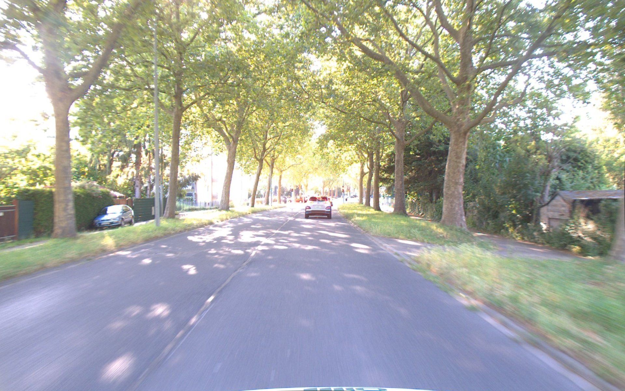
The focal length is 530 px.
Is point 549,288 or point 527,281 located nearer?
point 549,288

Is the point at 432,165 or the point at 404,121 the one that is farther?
the point at 432,165

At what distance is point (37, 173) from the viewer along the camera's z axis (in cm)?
2927

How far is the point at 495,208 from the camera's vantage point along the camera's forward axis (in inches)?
1270

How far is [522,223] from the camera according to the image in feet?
90.2

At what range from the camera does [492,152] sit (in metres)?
33.9

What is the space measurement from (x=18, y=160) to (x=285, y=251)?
1936 cm

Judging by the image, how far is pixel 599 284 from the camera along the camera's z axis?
853 cm

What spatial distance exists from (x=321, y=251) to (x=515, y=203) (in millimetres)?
16549

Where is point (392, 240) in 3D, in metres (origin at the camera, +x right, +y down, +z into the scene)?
(2.78, 1.70, 19.61)

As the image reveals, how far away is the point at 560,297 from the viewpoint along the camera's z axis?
6.86 meters

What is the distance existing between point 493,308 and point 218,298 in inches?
161

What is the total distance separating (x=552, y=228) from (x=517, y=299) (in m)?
19.5

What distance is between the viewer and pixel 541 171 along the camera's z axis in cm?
2734

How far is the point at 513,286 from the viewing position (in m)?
8.22

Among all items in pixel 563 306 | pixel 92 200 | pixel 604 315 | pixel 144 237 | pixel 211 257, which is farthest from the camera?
pixel 92 200

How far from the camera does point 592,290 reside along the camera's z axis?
782 cm

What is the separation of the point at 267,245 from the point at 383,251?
3819mm

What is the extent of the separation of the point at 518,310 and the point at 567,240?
17.0 m

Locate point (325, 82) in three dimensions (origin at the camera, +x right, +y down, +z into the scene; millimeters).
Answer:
(529, -6893, 34590)

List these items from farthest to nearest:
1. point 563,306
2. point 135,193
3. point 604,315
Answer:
point 135,193 → point 563,306 → point 604,315

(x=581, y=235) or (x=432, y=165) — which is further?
(x=432, y=165)

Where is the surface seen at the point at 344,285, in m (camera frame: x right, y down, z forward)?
(0.47, 1.57, 9.29)
